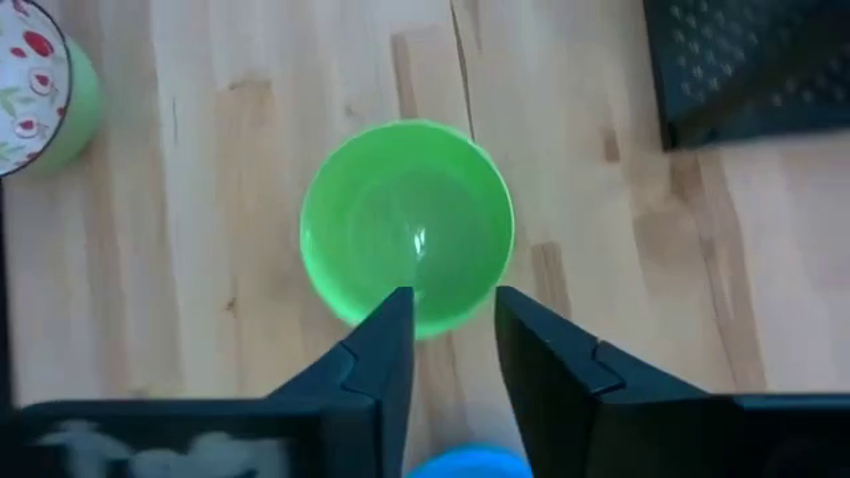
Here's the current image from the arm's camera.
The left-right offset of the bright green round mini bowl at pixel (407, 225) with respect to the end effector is 2 centimeters left.
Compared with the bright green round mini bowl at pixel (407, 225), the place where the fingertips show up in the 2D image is lower.
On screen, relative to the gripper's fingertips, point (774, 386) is lower.
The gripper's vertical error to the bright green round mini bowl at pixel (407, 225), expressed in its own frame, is 4 centimeters down.
